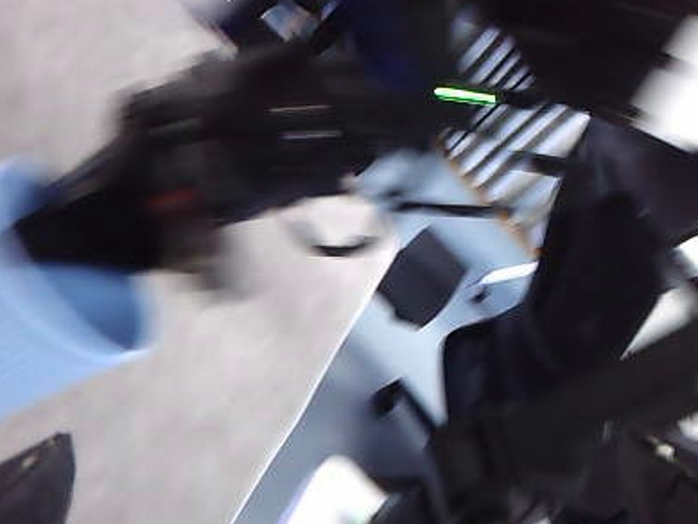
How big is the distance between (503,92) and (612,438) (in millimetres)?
266

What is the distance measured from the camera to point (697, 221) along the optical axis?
48.2cm

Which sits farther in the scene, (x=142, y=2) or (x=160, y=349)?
(x=142, y=2)

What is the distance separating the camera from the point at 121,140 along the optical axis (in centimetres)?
30.0

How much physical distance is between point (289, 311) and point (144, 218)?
41.7 centimetres

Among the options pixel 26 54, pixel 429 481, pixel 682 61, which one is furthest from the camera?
pixel 26 54

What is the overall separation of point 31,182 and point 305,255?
0.487 metres

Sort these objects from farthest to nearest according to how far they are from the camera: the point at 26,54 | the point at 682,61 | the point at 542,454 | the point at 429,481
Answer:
the point at 26,54, the point at 429,481, the point at 542,454, the point at 682,61

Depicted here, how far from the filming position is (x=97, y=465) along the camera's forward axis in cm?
48.1

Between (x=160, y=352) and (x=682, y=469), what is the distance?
497 millimetres

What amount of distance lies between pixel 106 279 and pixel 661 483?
0.246 metres

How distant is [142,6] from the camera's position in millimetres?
873

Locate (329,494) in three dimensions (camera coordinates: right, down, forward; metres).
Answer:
(-0.015, 0.172, 0.595)

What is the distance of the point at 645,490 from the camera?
12.2 centimetres

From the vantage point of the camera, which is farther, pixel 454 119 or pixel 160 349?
pixel 160 349

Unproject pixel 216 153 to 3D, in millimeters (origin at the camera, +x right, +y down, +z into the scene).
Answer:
(-48, -39, 294)

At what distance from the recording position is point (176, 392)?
561 mm

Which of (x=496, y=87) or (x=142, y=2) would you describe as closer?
(x=496, y=87)

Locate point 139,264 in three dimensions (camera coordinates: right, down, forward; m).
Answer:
(-0.082, 0.001, 0.317)

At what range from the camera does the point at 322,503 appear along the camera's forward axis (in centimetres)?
58.5

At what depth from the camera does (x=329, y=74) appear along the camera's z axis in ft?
0.953

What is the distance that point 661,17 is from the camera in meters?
0.279

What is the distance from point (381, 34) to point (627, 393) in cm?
29.2
